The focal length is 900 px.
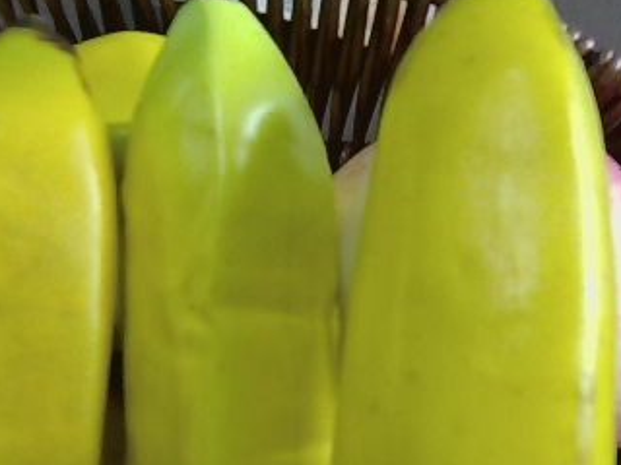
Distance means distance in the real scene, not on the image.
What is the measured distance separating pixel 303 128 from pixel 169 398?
47 millimetres

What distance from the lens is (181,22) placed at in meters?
0.146

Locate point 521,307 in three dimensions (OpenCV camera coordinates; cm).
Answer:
(2.2, 0.8, 9.4)

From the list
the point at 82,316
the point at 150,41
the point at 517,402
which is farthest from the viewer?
the point at 150,41

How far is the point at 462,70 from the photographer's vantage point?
10.6cm

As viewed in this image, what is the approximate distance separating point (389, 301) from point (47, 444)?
0.052 m

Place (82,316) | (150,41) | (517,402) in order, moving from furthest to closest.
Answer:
(150,41) > (82,316) > (517,402)

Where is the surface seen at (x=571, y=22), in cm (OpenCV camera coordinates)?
(7.0, -5.6, 24.0)

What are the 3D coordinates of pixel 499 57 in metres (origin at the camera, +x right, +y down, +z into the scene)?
(0.022, -0.021, 0.105)

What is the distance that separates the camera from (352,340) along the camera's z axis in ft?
0.342

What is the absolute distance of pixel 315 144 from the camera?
0.142 m

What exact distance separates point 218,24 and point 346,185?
3.8 centimetres

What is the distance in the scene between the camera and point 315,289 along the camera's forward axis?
0.133m

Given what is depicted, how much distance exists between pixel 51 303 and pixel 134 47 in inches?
3.23

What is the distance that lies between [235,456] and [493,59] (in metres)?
0.062

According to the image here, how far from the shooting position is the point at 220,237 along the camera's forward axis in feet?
0.412

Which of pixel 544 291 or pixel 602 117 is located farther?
pixel 602 117

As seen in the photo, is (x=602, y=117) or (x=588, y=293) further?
(x=602, y=117)

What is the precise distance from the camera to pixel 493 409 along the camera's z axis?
9.1 centimetres

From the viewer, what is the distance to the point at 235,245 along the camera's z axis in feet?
0.415

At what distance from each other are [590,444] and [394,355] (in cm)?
2.3

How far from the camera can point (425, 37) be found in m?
0.115
